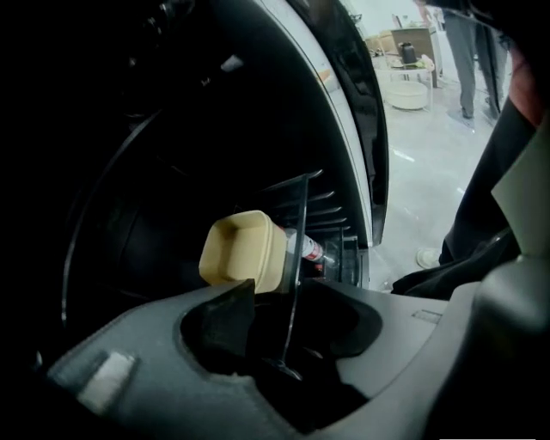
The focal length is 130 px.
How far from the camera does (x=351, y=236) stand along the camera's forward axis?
1.600ft

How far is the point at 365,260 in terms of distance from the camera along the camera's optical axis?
0.58 meters

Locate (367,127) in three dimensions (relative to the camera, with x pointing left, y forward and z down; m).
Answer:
(-0.125, 0.135, -0.125)

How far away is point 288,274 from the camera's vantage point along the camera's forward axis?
0.18 meters

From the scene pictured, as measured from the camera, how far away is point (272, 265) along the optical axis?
0.16 meters

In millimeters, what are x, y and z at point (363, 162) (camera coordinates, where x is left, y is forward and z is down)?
(-152, 190, -96)

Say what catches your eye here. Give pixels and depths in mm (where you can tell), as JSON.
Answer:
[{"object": "cream container", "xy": [243, 251]}, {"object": "red-and-white bottle", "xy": [315, 251], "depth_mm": 372}]

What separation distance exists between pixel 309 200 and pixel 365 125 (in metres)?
0.18

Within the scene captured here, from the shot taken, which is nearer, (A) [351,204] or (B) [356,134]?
(B) [356,134]

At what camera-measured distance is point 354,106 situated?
0.11 meters

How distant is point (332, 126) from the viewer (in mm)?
136

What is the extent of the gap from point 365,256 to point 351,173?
23.38 inches

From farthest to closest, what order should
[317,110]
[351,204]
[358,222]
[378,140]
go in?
[358,222] → [351,204] → [378,140] → [317,110]

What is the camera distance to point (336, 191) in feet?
0.82

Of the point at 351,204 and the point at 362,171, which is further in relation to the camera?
the point at 351,204

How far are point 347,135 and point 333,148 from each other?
28 millimetres

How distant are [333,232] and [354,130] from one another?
1.165 feet

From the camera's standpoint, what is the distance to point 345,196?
26.3 centimetres
